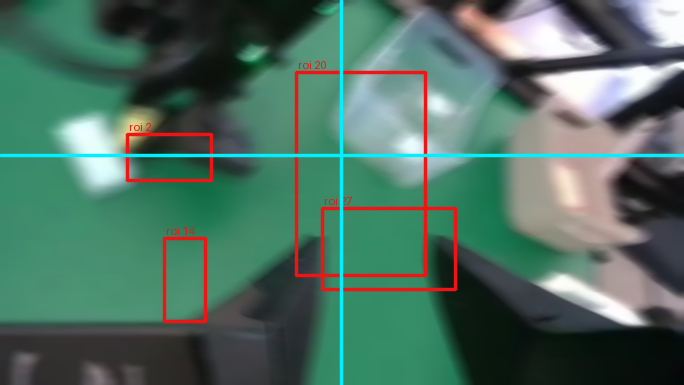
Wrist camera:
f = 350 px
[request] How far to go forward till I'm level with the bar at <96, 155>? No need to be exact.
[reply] 16cm forward.
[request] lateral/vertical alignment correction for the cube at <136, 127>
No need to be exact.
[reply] Move 16cm to the left and 2cm up.
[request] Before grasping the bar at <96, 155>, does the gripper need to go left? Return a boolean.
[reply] True
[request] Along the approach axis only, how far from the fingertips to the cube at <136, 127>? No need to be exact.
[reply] Looks like 16cm.
